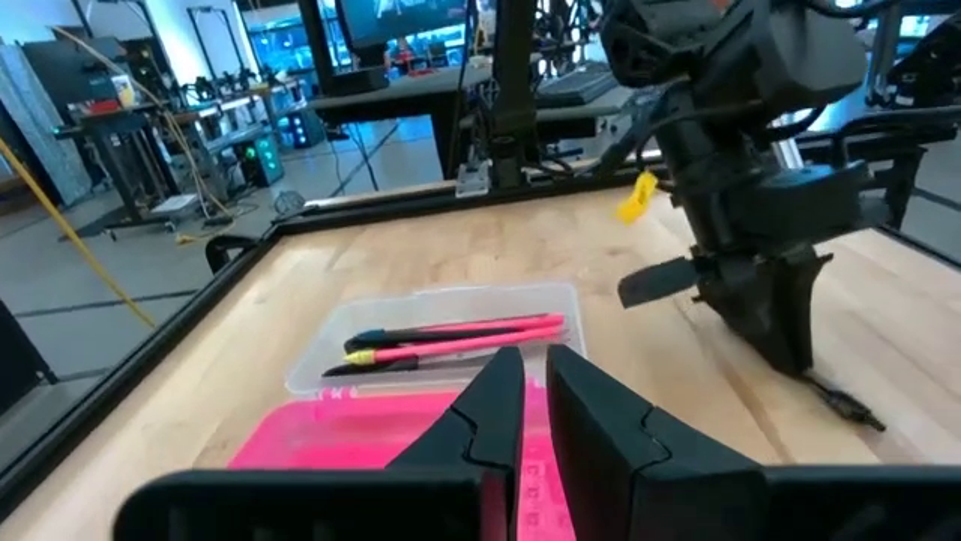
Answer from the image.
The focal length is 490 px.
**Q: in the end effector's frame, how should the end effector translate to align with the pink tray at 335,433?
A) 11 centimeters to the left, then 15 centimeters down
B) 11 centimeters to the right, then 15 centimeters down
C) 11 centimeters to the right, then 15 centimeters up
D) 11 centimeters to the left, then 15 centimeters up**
A

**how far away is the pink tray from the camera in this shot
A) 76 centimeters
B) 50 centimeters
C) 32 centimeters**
C

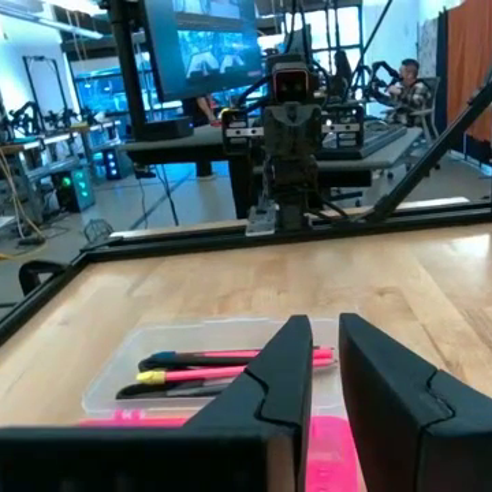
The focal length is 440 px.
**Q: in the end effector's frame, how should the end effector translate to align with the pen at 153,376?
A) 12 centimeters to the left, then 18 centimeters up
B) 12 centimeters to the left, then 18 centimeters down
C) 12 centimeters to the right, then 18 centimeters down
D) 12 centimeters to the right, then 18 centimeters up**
B

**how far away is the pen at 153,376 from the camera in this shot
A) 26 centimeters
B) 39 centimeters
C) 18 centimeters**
B

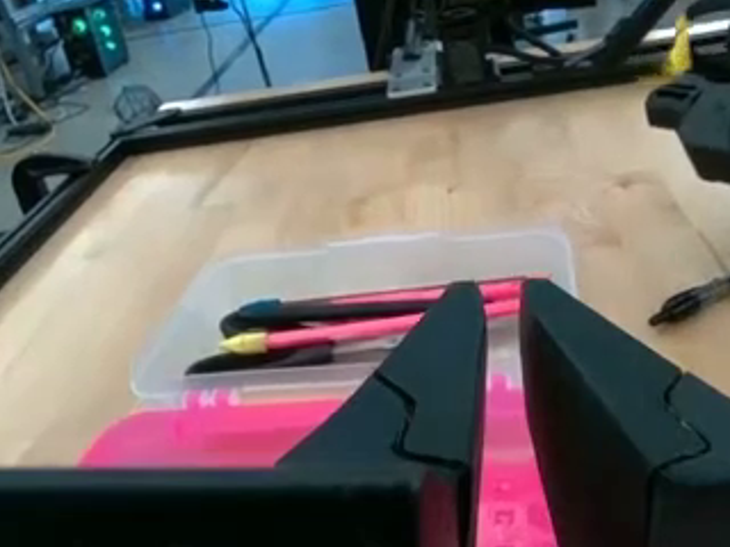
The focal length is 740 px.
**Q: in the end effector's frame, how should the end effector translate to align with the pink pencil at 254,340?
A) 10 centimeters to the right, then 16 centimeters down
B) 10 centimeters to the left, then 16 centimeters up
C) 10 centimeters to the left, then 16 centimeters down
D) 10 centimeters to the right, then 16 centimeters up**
C

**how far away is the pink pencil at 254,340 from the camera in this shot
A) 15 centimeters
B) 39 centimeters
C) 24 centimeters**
B

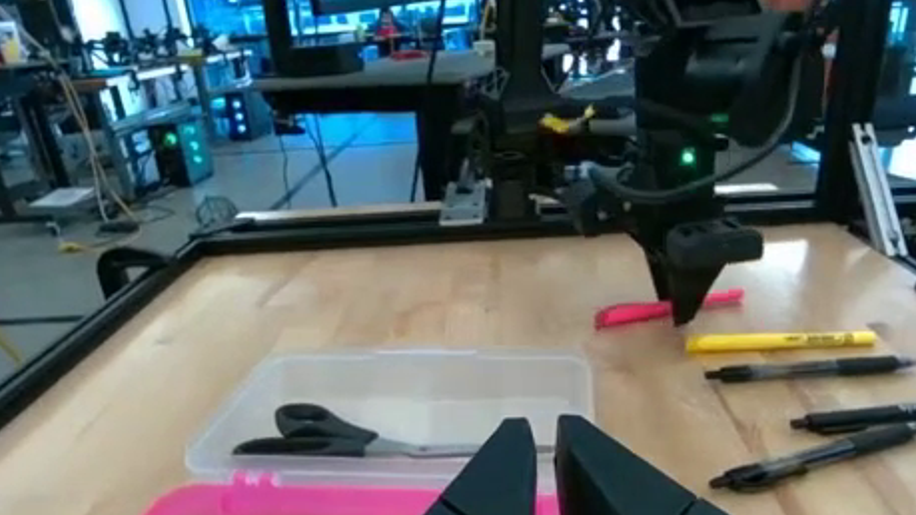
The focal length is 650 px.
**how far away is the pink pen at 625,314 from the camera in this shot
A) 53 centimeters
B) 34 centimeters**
A

